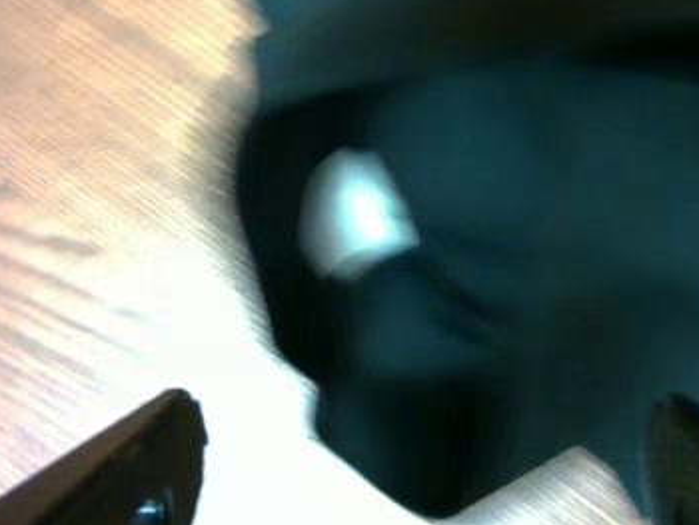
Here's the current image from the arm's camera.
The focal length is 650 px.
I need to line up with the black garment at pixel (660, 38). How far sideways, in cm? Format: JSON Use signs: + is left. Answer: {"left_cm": -7.5}
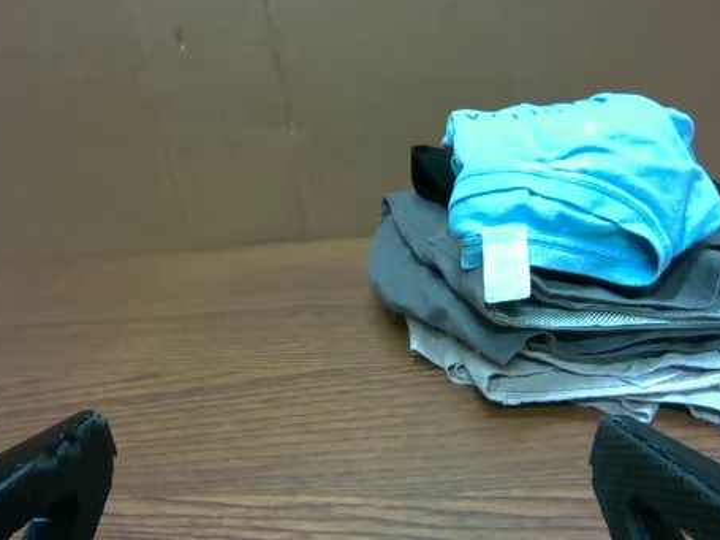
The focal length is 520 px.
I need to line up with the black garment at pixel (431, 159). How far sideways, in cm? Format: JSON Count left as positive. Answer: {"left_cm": -6.8}
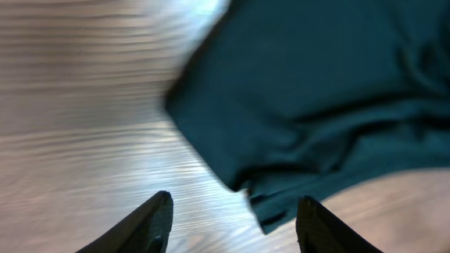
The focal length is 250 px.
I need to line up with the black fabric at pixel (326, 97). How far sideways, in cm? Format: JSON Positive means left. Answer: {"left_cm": -10.1}
